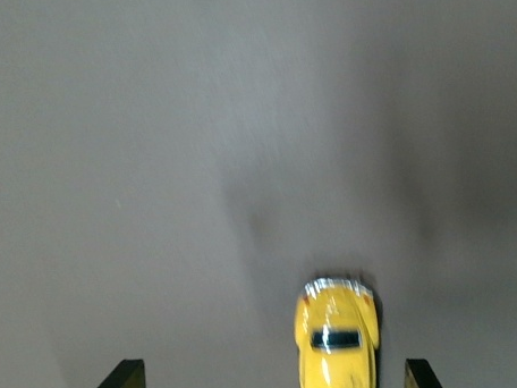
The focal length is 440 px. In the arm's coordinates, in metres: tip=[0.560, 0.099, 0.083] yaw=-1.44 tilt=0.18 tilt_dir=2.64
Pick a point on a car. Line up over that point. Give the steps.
Car: at (337, 371)
Spot straight below the gripper: (299, 285)
Error right in the image ≈ 0.021 m
Error up in the image ≈ -0.037 m
Image right, in the arm's axes = (cos(yaw), sin(yaw)) = (cos(-1.44), sin(-1.44)) = (0.130, -0.991)
Image up, in the arm's axes = (-sin(yaw), cos(yaw)) = (0.991, 0.130)
Move = error right · image right + error up · image up = 0.021 · (0.130, -0.991) + (-0.037) · (0.991, 0.130) = (-0.034, -0.026) m
Target = tip + move = (0.560, 0.099) + (-0.034, -0.026) = (0.526, 0.073) m
Length of the move = √((-0.034)² + (-0.026)²) = 0.043 m
Lined up already (within 0.02 m)? 0.043 ≥ 0.02, so no
